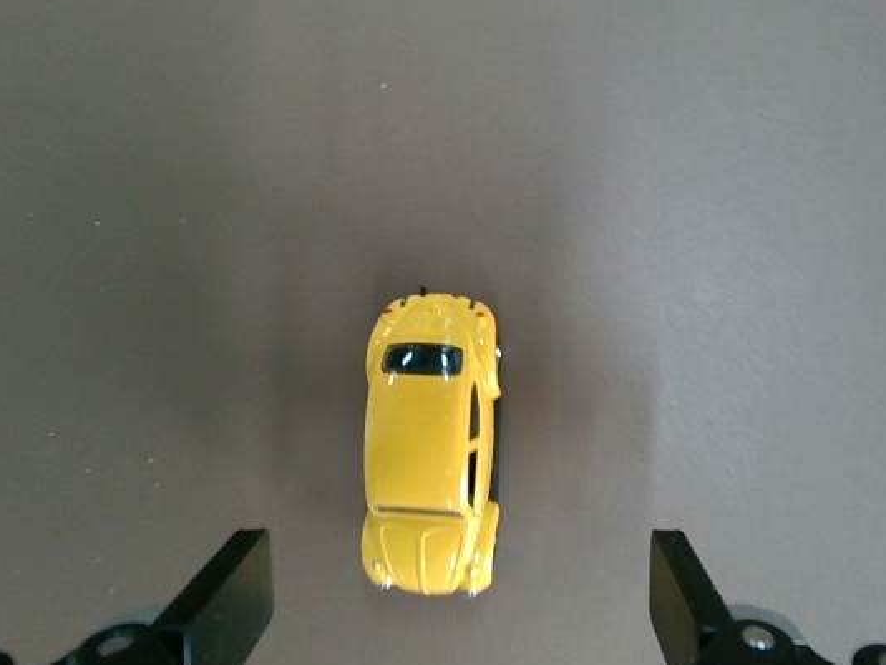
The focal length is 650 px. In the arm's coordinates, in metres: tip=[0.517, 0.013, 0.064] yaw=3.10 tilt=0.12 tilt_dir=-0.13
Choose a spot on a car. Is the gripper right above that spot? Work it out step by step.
Car: pixel (433, 450)
Where the gripper would land: (494, 464)
Gap right in the picture: about -0.016 m
Gap up in the picture: about 0.012 m
Picture right, in the arm's axes = (cos(yaw), sin(yaw)) = (cos(3.10), sin(3.10)) = (-0.999, 0.042)
Picture up, in the arm's axes = (-sin(yaw), cos(yaw)) = (-0.042, -0.999)
Move = gap right * picture right + gap up * picture up = -0.016 * (-0.999, 0.042) + 0.012 * (-0.042, -0.999) = (0.015, -0.013) m
Target = tip + move = (0.517, 0.013) + (0.015, -0.013) = (0.532, 0.000) m
Distance to move = sqrt(0.015^2 + (-0.013)^2) = 0.01985 m
Lined up (within 0.02 m)? 0.01985 < 0.02, so yes
